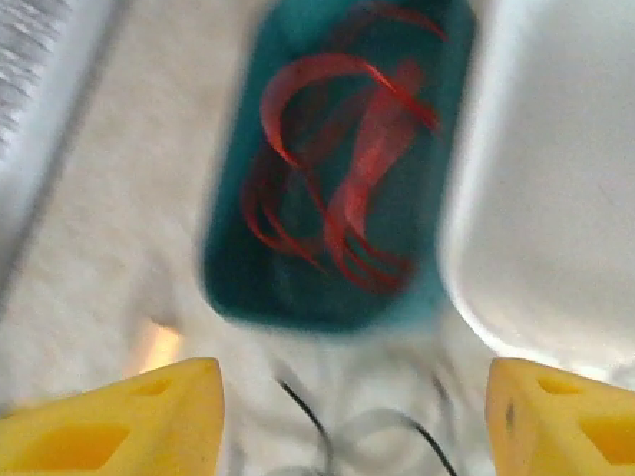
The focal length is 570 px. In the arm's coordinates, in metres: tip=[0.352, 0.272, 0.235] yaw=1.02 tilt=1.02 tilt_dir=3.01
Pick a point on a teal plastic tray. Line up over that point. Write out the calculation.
Teal plastic tray: pixel (254, 283)
Where the gripper would land: (613, 418)
Error right in the picture ≈ -0.205 m
Error up in the picture ≈ 0.088 m
Picture right, in the arm's axes = (cos(yaw), sin(yaw)) = (cos(1.02), sin(1.02)) = (0.523, 0.852)
Picture up, in the arm's axes = (-sin(yaw), cos(yaw)) = (-0.852, 0.523)
Move = error right * picture right + error up * picture up = -0.205 * (0.523, 0.852) + 0.088 * (-0.852, 0.523) = (-0.182, -0.129) m
Goal = tip + move = (0.352, 0.272) + (-0.182, -0.129) = (0.170, 0.143) m
Length of the move = sqrt((-0.182)^2 + (-0.129)^2) = 0.223 m
Lined up before moving (within 0.02 m)? 0.223 >= 0.02, so no
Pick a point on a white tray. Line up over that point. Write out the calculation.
White tray: pixel (627, 218)
Where the gripper would land: (613, 418)
Error right in the picture ≈ 0.025 m
Error up in the picture ≈ 0.094 m
Picture right, in the arm's axes = (cos(yaw), sin(yaw)) = (cos(1.02), sin(1.02)) = (0.523, 0.852)
Picture up, in the arm's axes = (-sin(yaw), cos(yaw)) = (-0.852, 0.523)
Move = error right * picture right + error up * picture up = 0.025 * (0.523, 0.852) + 0.094 * (-0.852, 0.523) = (-0.067, 0.070) m
Goal = tip + move = (0.352, 0.272) + (-0.067, 0.070) = (0.285, 0.342) m
Length of the move = sqrt((-0.067)^2 + 0.070^2) = 0.097 m
Lined up before moving (within 0.02 m)? 0.097 >= 0.02, so no
